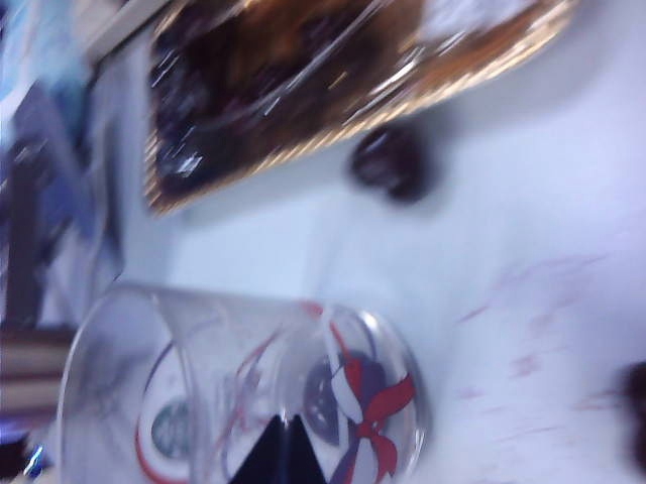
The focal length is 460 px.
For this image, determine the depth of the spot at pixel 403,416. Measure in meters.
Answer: approx. 0.151 meters
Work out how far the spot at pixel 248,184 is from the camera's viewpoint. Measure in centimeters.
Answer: approx. 24.3 centimeters
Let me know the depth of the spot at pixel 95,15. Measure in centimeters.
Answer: approx. 36.5 centimeters
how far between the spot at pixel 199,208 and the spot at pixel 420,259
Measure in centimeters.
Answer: approx. 15.5 centimeters
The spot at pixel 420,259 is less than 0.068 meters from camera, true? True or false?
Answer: false
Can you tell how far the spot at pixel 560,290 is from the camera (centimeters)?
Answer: approx. 13.4 centimeters
